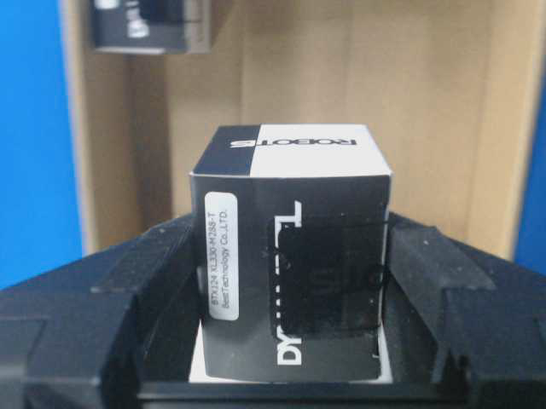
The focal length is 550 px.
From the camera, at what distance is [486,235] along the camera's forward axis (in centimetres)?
30.7

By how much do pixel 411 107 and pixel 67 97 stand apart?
20.3 cm

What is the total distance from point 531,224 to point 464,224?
3.9 cm

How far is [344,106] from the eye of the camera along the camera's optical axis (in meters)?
0.32

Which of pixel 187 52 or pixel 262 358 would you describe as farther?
pixel 187 52

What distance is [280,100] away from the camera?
0.32 metres

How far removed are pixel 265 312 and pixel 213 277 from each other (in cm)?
1.6

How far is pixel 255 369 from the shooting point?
5.70 inches

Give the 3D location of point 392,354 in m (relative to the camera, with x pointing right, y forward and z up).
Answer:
(0.030, 0.135, -0.035)

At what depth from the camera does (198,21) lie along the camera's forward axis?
28.3cm

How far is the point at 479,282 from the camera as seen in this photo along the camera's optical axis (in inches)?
3.80

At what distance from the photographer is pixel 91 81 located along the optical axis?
0.28 metres

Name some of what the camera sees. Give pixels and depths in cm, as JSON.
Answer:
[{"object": "box", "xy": [290, 255], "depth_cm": 13.4}]

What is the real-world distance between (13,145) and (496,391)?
1.105 feet

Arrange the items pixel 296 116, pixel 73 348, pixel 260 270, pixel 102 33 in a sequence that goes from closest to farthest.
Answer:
pixel 73 348
pixel 260 270
pixel 102 33
pixel 296 116

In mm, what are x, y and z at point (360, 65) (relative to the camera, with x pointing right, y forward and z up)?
(51, 312, 83)

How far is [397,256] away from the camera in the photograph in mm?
126

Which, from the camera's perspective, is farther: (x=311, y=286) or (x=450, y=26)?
(x=450, y=26)
